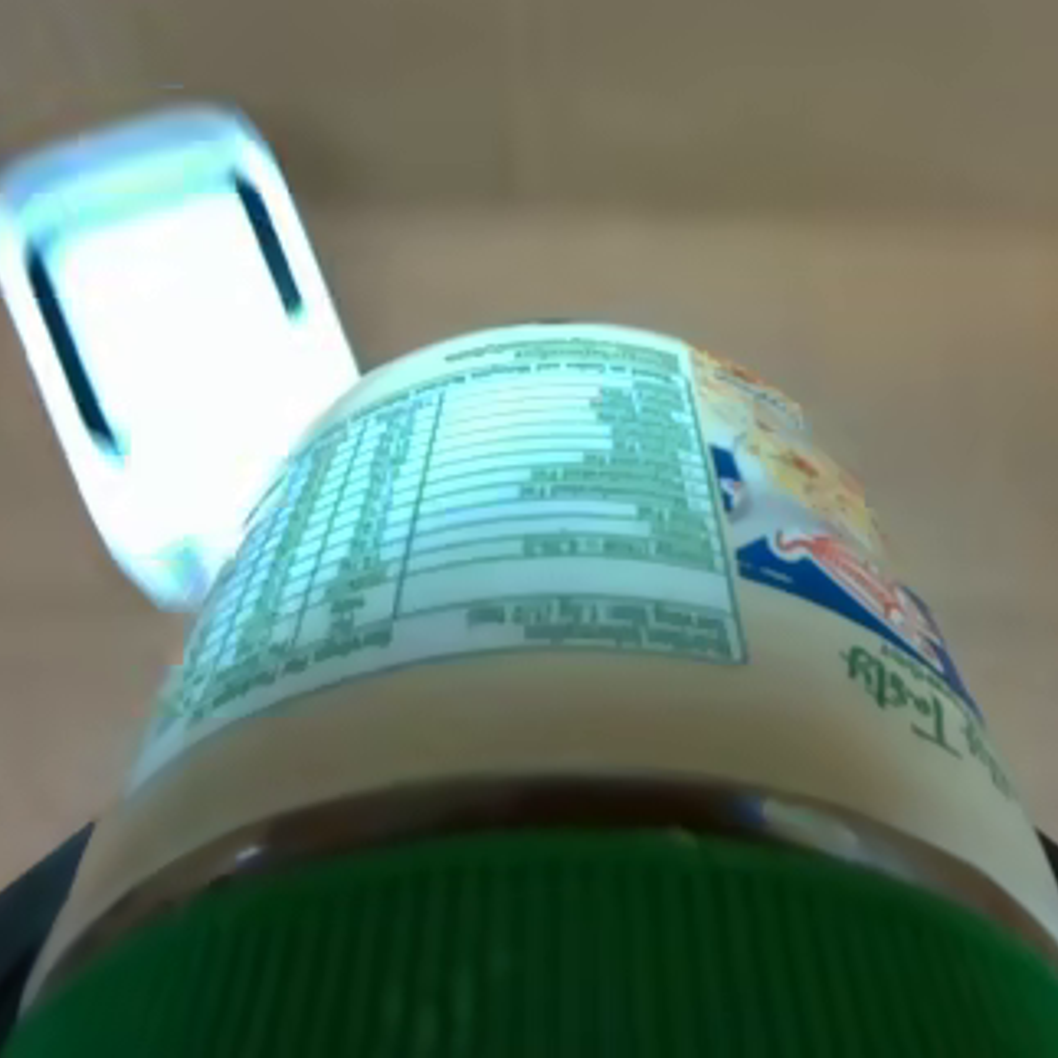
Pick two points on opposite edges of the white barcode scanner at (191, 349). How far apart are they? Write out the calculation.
Physical size ≈ 8.6 cm
Edge pixels: (48, 405), (326, 297)
Apparent size = √((326 - 48)² + (405 - 297)²) = 298 px
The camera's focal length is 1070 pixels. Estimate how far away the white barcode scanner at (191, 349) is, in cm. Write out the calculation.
Depth = focal length · physical size / apparent size = 1070 · 8.6 / 298 = 30.9 cm
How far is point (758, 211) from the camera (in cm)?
42.2
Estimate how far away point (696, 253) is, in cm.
41.4
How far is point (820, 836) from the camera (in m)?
0.063
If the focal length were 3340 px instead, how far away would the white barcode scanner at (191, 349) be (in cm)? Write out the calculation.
Depth = focal length · physical size / apparent size = 3340 · 8.6 / 298 = 96.4 cm
